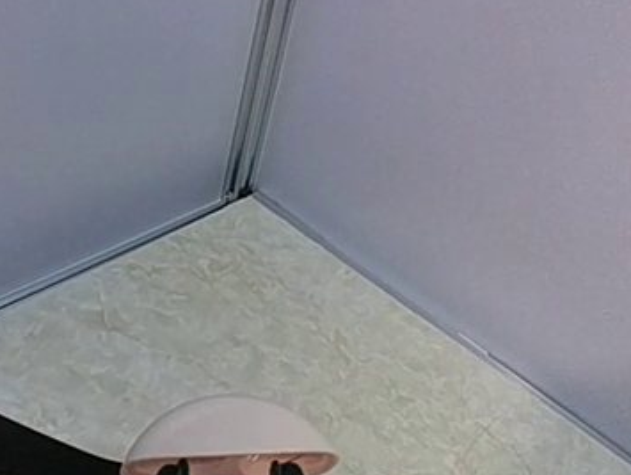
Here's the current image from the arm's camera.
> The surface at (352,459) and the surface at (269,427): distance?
0.451 m
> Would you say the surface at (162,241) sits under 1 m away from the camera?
yes
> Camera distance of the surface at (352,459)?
0.537 m
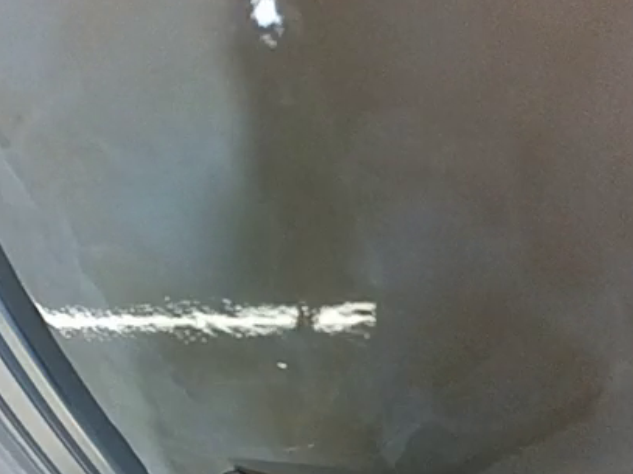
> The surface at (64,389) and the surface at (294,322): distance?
0.075 m
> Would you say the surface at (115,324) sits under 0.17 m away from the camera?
yes
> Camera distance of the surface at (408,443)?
0.073 m
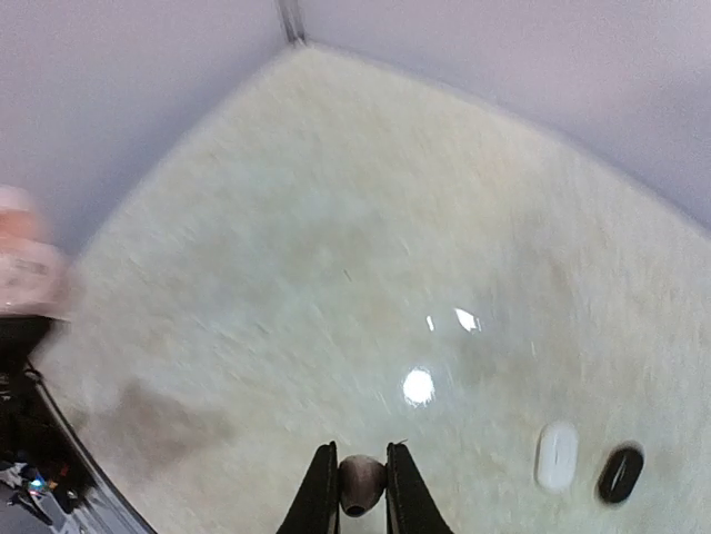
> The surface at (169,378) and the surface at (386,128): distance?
0.423 m
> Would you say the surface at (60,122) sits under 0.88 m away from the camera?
yes
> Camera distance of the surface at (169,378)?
0.374 m
